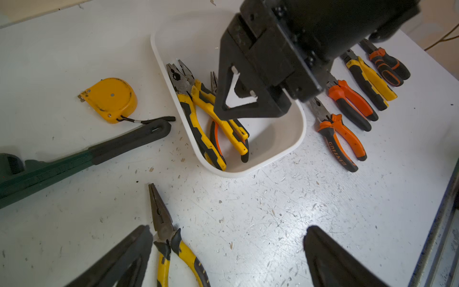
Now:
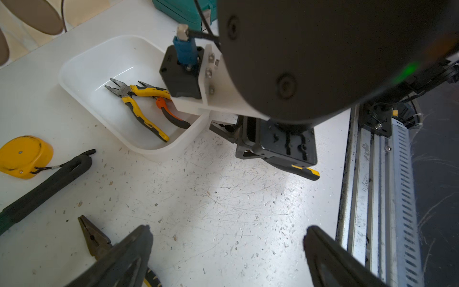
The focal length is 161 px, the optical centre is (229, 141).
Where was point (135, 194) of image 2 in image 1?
[203, 182]
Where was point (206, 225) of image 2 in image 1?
[264, 246]
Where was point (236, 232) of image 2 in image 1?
[291, 267]
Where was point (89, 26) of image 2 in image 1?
out of view
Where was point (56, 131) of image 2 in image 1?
[143, 82]
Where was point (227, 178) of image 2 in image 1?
[295, 204]
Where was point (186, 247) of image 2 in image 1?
[240, 260]
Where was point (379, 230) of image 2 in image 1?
out of view
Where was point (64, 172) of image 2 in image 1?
[145, 132]
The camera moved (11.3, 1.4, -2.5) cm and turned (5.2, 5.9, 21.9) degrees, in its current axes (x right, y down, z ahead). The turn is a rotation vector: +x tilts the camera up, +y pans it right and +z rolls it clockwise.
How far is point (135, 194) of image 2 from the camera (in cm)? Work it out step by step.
Same point in image 1: (203, 182)
Lens distortion: small
Corrected for the turn = (203, 182) rotated by (-5.2, -5.9, -21.9) degrees = (206, 209)
Parallax in x = 206 - 135 = 71 px
Pixels from centre = 206 - 229 = -23 px
Depth = (focal length * move right - pixels from centre * move ahead) / parallax = (161 * 11.3 - (-23) * (-2.5)) / 71 = (1819.3 - 57.5) / 71 = 1761.8 / 71 = 24.8 cm
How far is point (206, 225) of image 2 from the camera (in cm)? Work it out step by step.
Same point in image 1: (264, 246)
Lens distortion: small, but non-square pixels can throw off triangulation
Estimated depth ≈ 24.7 cm
